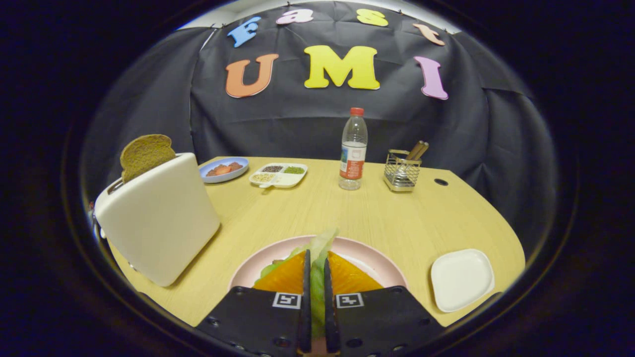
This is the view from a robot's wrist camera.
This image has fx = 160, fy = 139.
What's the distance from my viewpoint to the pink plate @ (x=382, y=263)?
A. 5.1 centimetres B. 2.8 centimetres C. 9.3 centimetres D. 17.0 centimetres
D
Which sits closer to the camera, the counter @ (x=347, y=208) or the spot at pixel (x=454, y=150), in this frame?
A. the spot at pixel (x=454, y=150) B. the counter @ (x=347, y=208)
B
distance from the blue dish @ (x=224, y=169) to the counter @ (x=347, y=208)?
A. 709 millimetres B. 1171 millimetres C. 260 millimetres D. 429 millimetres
D
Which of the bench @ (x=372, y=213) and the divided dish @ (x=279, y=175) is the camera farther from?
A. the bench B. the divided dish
B
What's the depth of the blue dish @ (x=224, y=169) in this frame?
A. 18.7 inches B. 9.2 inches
A
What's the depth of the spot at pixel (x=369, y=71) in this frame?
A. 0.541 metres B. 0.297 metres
A
